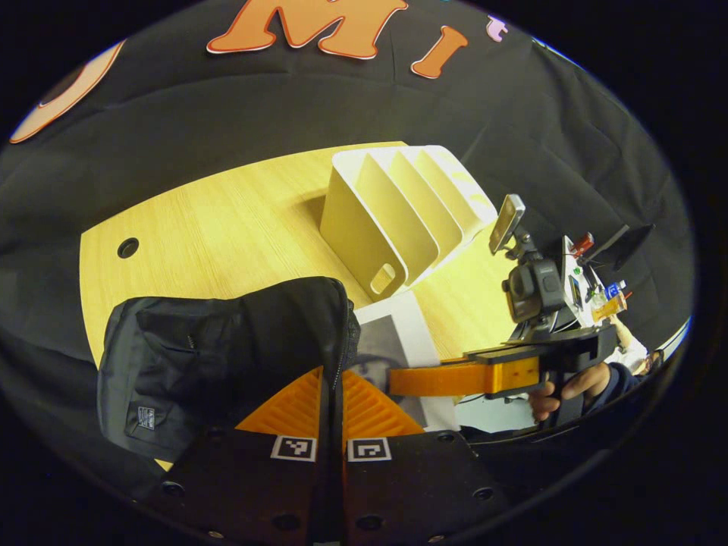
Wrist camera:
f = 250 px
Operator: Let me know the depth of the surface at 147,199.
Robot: Its depth is about 40.5 centimetres.
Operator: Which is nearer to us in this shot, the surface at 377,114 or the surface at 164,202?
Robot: Going with the surface at 164,202.
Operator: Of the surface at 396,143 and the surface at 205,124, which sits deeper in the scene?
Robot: It's the surface at 396,143.
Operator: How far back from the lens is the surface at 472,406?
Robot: The surface at 472,406 sits about 111.6 centimetres away.
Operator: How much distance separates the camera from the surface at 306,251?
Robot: About 46.7 centimetres from the camera.
